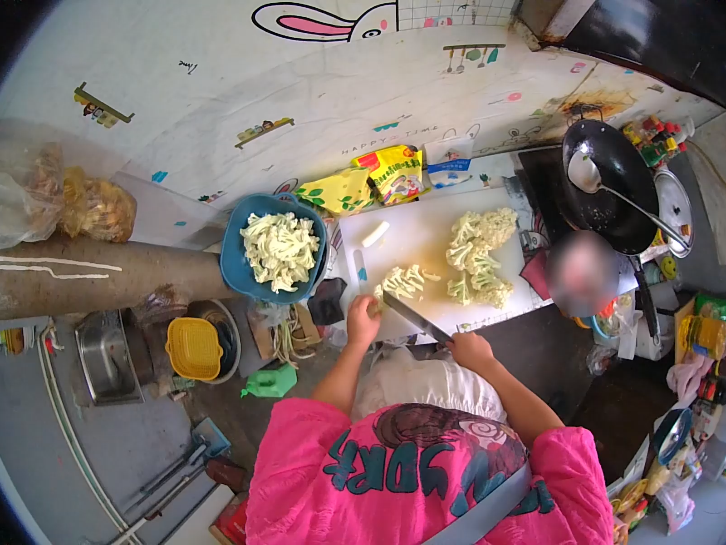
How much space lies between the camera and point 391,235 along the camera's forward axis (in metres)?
0.669

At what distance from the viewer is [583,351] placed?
1.175 m

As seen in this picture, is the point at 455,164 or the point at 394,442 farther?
the point at 455,164

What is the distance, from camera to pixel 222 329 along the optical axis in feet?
3.394

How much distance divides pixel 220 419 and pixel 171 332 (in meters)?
0.965

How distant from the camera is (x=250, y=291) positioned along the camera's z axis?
55.8 cm

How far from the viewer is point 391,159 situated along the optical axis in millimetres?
562

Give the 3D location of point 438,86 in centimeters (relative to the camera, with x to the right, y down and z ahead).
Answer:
(11.2, -29.5, 35.8)

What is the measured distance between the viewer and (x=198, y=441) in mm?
1380

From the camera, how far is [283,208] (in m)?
0.590

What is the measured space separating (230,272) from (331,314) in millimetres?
265

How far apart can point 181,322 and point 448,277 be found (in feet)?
3.244

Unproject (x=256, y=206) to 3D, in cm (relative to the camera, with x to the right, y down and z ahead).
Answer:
(-23.0, -14.3, 56.1)

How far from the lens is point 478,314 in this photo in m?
0.649

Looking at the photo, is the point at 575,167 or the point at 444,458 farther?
the point at 575,167

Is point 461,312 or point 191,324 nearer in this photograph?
point 461,312

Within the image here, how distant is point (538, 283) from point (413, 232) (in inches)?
13.71

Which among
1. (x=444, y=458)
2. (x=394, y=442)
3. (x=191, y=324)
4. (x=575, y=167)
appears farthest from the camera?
(x=191, y=324)

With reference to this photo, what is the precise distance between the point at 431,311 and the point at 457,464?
44.6cm

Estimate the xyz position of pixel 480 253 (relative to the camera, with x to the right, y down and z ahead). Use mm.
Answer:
(266, -47, 599)

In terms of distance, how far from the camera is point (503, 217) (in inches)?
23.06

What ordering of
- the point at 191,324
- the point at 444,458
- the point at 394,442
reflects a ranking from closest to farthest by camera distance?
1. the point at 444,458
2. the point at 394,442
3. the point at 191,324

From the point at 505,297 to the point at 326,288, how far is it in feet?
1.415
